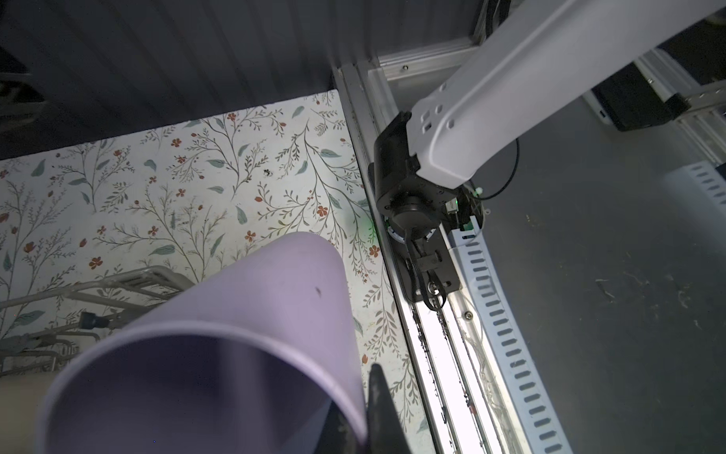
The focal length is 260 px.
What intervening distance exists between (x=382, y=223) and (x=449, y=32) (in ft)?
1.234

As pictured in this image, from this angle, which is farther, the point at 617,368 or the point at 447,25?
the point at 447,25

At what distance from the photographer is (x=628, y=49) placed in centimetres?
14.0

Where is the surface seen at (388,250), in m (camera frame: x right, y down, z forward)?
(0.034, 0.030, 0.356)

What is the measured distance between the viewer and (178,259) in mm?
357

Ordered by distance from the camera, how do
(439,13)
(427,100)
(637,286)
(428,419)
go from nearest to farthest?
(427,100), (428,419), (637,286), (439,13)

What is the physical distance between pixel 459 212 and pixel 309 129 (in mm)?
265

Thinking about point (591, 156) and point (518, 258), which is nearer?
point (518, 258)

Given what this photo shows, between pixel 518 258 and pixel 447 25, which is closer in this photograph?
pixel 518 258

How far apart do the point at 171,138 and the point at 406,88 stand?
1.328ft

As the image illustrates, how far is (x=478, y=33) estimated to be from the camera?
19.56 inches

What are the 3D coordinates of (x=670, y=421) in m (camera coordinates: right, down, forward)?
(0.324, 0.191, 0.280)

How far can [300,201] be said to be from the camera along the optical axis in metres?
0.387

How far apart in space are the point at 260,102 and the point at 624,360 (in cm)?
64.6

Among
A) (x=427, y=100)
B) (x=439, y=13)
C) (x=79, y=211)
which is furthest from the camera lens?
(x=439, y=13)

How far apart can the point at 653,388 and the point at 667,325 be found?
0.074 metres

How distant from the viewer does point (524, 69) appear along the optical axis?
152mm

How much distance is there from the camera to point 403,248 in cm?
34.7

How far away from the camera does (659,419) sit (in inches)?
11.05

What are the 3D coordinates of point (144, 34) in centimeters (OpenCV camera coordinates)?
(-30.4, -25.1, 36.8)

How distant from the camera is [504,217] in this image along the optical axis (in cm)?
37.0

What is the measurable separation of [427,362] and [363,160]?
0.899ft

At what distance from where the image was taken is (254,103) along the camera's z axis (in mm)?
505
